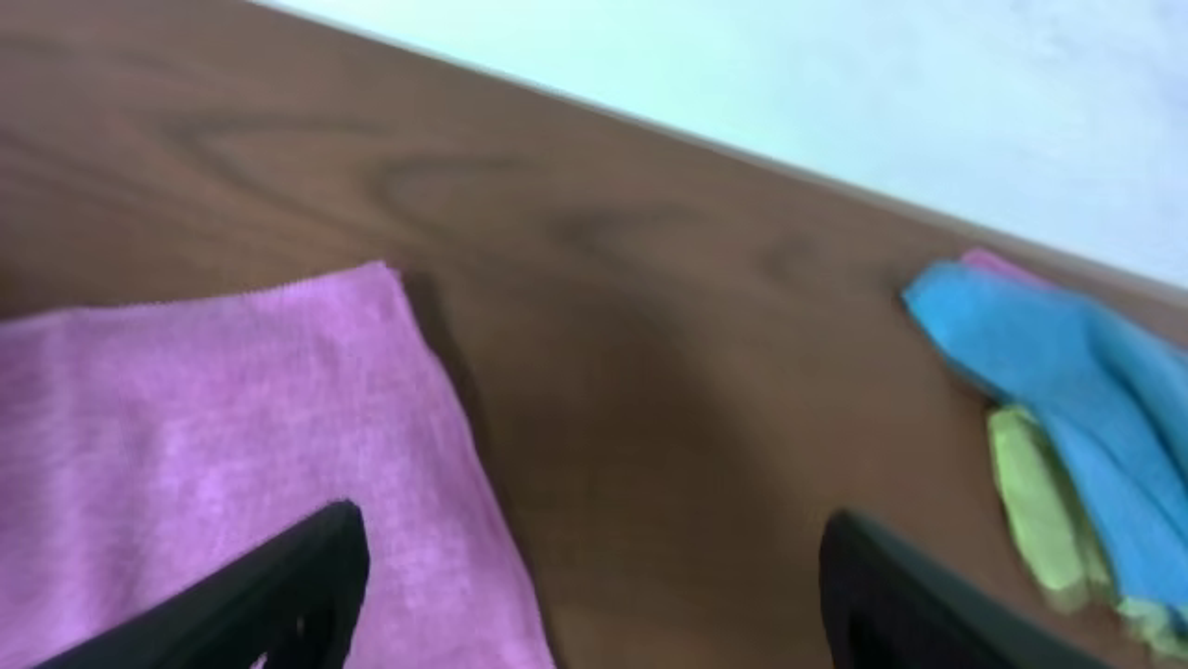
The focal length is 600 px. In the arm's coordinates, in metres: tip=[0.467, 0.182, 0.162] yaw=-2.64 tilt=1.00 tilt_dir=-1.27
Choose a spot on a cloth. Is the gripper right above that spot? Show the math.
Cloth: pixel (208, 415)
Going straight down, the gripper lands at: (458, 634)
Gap right in the picture: about -0.110 m
Gap up in the picture: about 0.076 m
Picture right, in the arm's axes = (cos(yaw), sin(yaw)) = (cos(-2.64), sin(-2.64)) = (-0.877, -0.481)
Picture up, in the arm's axes = (-sin(yaw), cos(yaw)) = (0.481, -0.877)
Move = gap right * picture right + gap up * picture up = -0.110 * (-0.877, -0.481) + 0.076 * (0.481, -0.877) = (0.133, -0.014) m
Goal = tip + move = (0.467, 0.182) + (0.133, -0.014) = (0.600, 0.168) m
Length of the move = sqrt(0.133^2 + (-0.014)^2) = 0.134 m
Lined up (within 0.02 m)? 0.134 >= 0.02, so no
